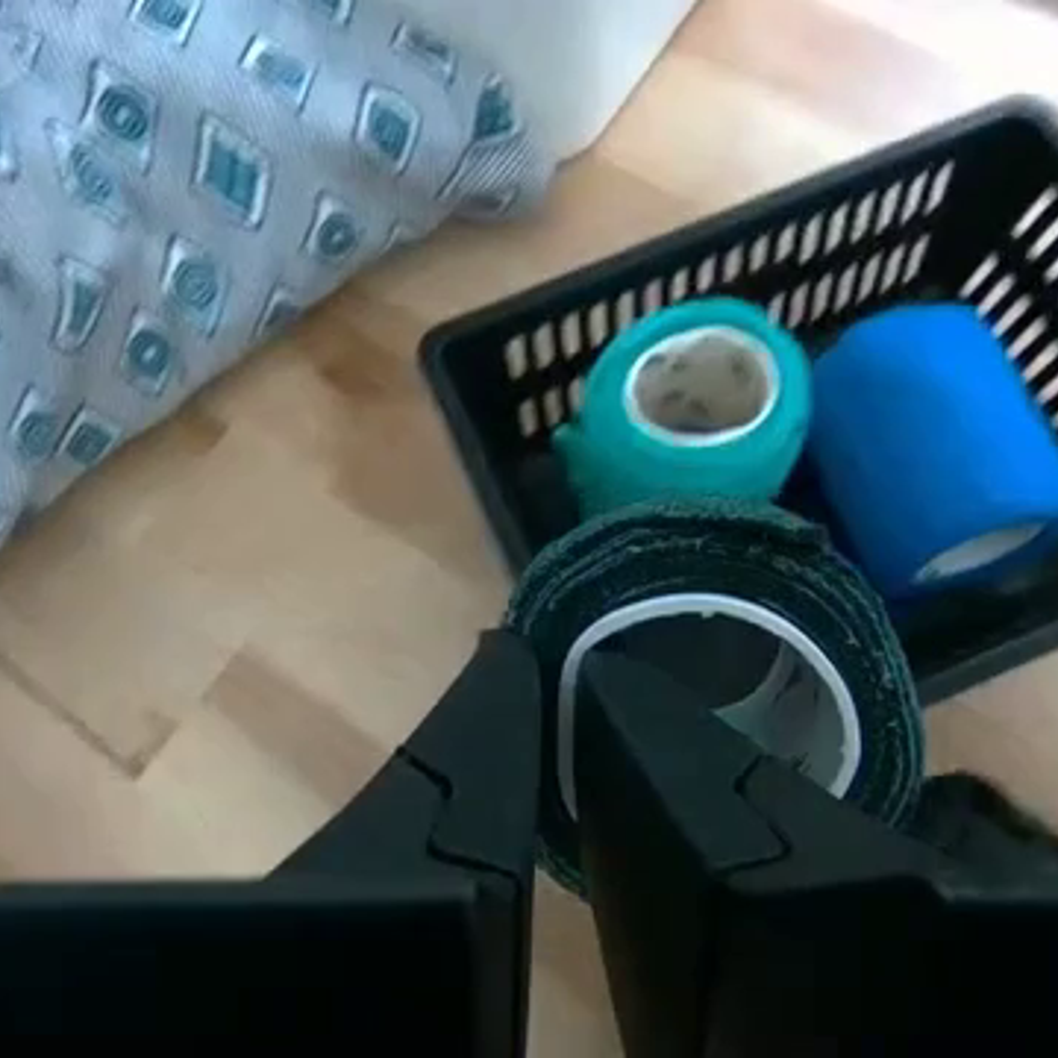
- Is the blue roll at pixel (938, 454) under 90 mm across?
- yes
- From the camera's view, compared with the teal roll at pixel (692, 424), is the black basket at pixel (977, 216) right or left?
- right
- From what you can see on screen, is the blue roll at pixel (938, 454) up or down from the black basket at pixel (977, 216)?
- down
- In the wrist camera image, does the teal roll at pixel (692, 424) need to be moved right or left to be at the blue roll at pixel (938, 454)?
- right
- On screen, is the black basket at pixel (977, 216) positioned down or up compared with the teal roll at pixel (692, 424)?
- up
- the move from the dark green roll at pixel (665, 548) to the black basket at pixel (977, 216) in camera left/right, up/down, forward/back? I need it in mm.
- 102 mm to the right; 80 mm up; 125 mm forward
- When the dark green roll at pixel (665, 548) is the comparison point, does the teal roll at pixel (692, 424) sit farther from the camera or closer to it?
- farther
